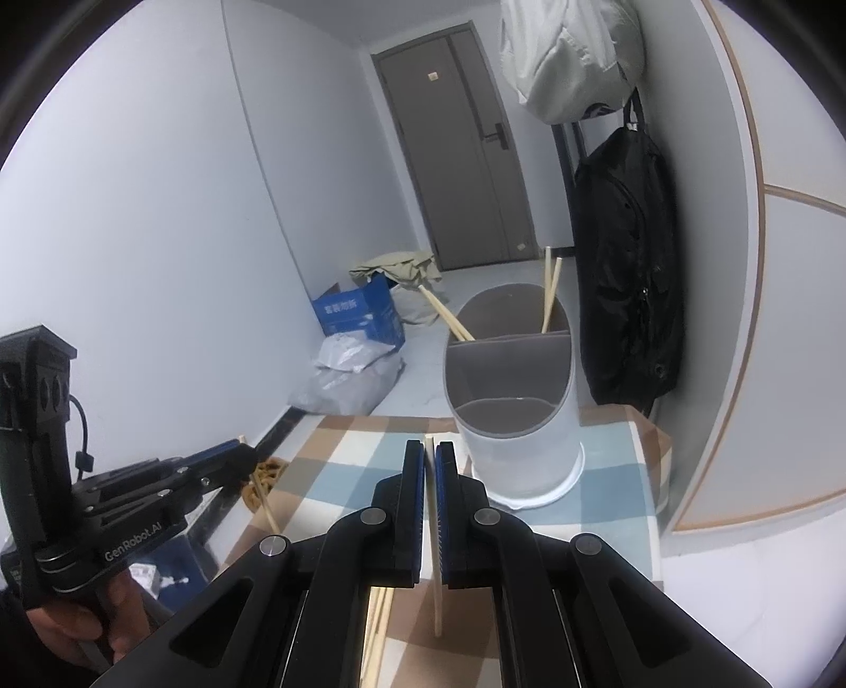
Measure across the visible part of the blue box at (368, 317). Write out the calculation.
True size ≈ 31.7 cm
Edges: (325, 333), (394, 308)
Size in pixels = √((394 - 325)² + (333 - 308)²) = 73 px
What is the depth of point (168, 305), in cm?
70.7
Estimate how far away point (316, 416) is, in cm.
115.6
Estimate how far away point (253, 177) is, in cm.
95.9
